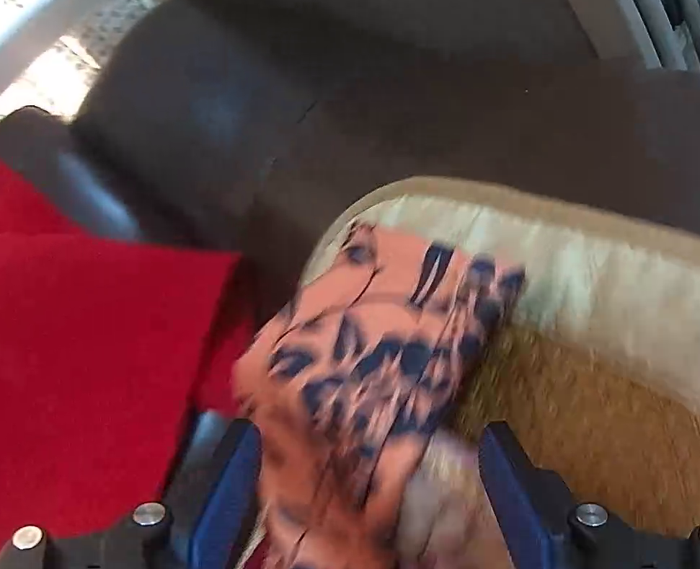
- point 164,187/point 370,358 closer to camera: Point 370,358
- point 223,30/point 86,228 closer to camera: Point 86,228
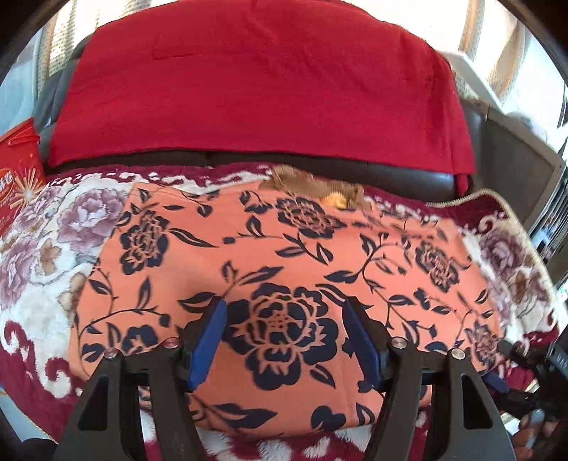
- point 340,121/point 367,354 closer to camera: Point 367,354
- point 161,120/point 310,207 closer to camera: Point 310,207
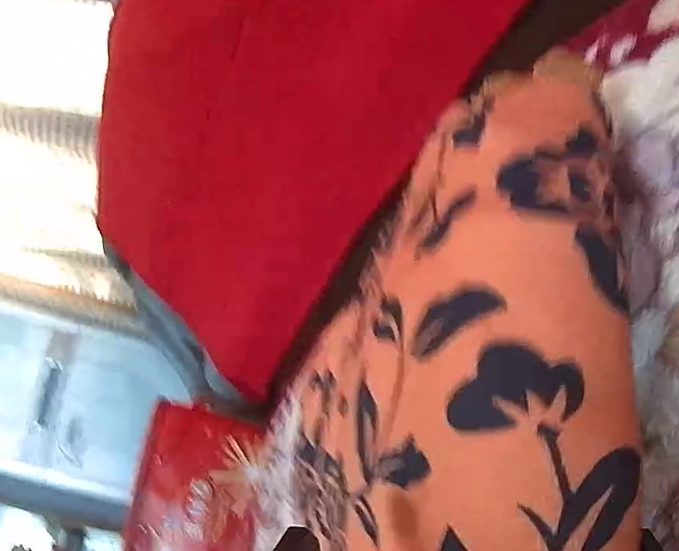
- point 81,367/point 80,501 closer to camera: Point 80,501
- point 353,111/point 105,406 closer to camera: Point 353,111
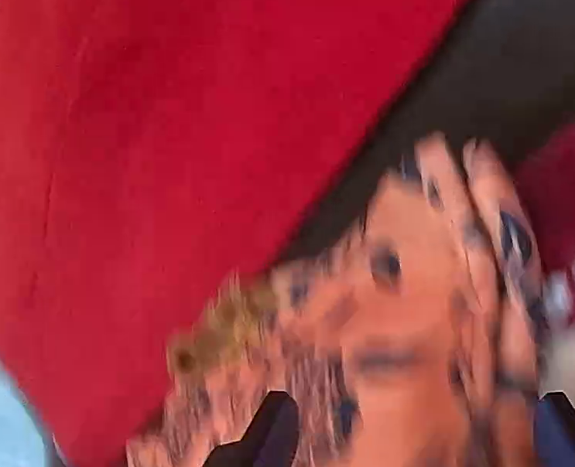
- point 200,121/point 550,150 closer to camera: Point 550,150
- point 132,80/point 323,98 closer to camera: Point 323,98
